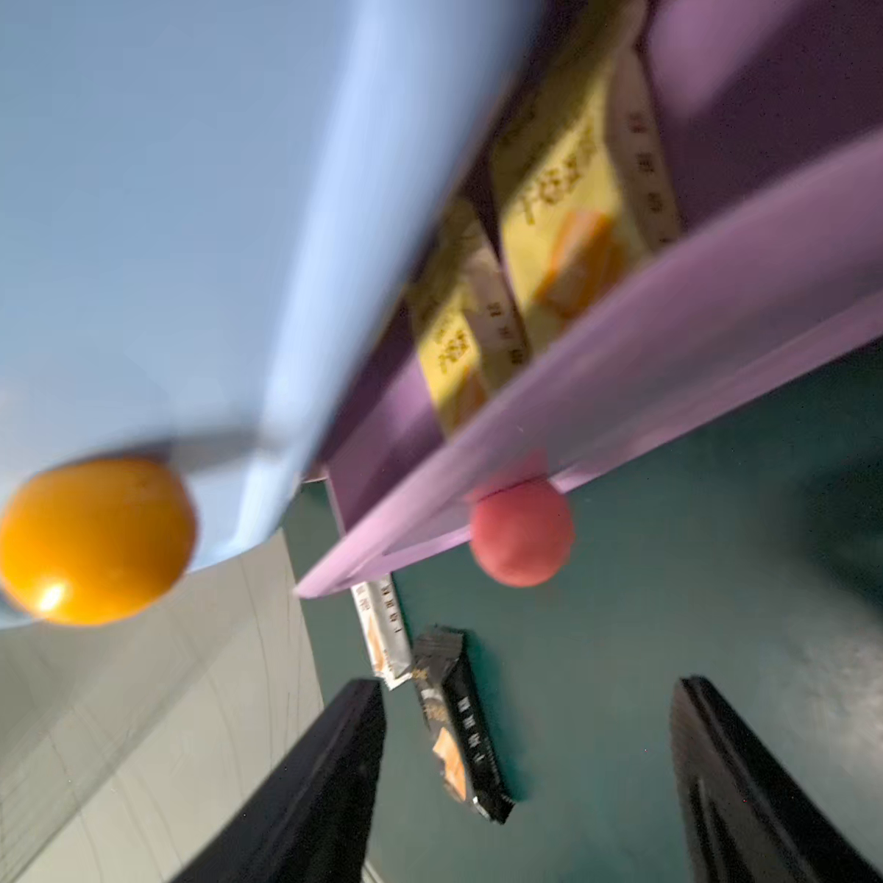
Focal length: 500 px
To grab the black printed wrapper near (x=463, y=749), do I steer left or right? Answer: That's left.
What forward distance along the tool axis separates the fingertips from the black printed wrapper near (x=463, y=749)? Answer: Roughly 3.3 in ahead of the tips.
